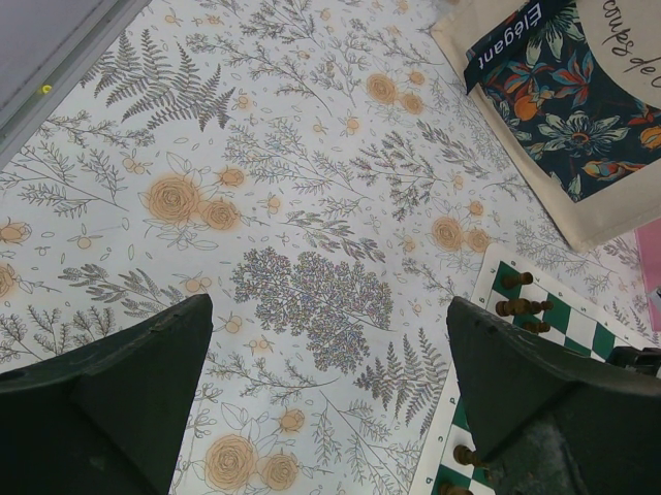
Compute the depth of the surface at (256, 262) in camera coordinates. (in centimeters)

35.9 centimeters

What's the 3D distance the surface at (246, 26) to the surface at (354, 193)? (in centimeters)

21.0 centimeters

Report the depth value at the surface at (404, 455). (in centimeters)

35.9 centimeters

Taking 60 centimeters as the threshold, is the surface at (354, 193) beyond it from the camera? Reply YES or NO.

NO

